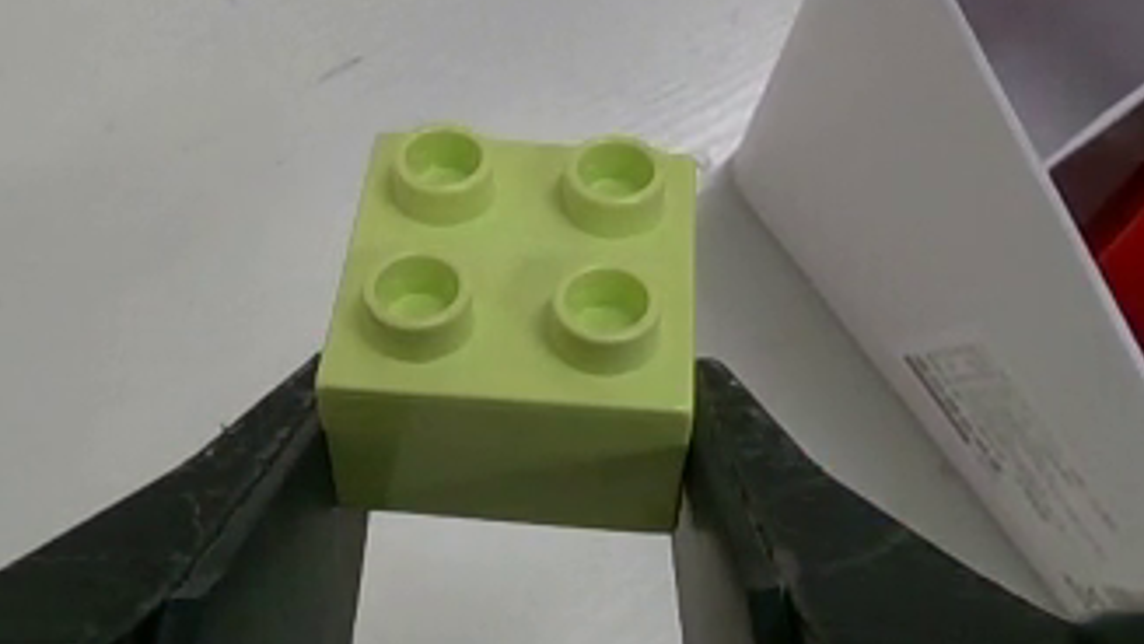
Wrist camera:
From this vantage point, how far off is the yellow-green two-by-two lego?
About 119 millimeters.
Can I get the width of the yellow-green two-by-two lego?
About 31 millimeters.
